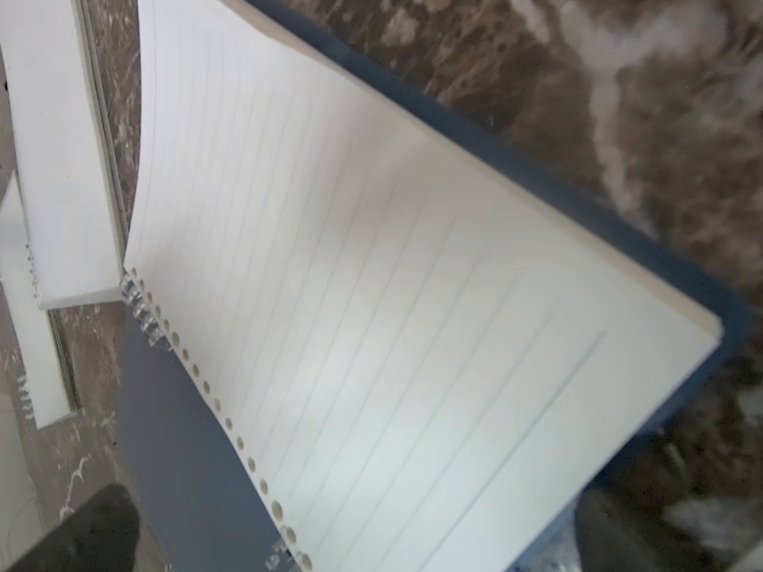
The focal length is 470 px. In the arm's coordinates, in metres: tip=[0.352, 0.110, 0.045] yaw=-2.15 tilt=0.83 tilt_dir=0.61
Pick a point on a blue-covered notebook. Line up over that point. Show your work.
Blue-covered notebook: at (425, 336)
Going straight down, the gripper lands at: (444, 445)
Offset right in the image ≈ -0.006 m
Offset up in the image ≈ 0.024 m
Image right, in the arm's axes = (cos(yaw), sin(yaw)) = (cos(-2.15), sin(-2.15)) = (-0.547, -0.837)
Image up, in the arm's axes = (-sin(yaw), cos(yaw)) = (0.837, -0.547)
Move = offset right * image right + offset up * image up = -0.006 * (-0.547, -0.837) + 0.024 * (0.837, -0.547) = (0.023, -0.008) m
New position = tip + move = (0.352, 0.110) + (0.023, -0.008) = (0.375, 0.102) m
Length of the move = sqrt(0.023^2 + (-0.008)^2) = 0.024 m
Lined up to begin with (within 0.02 m)? 0.024 >= 0.02, so no
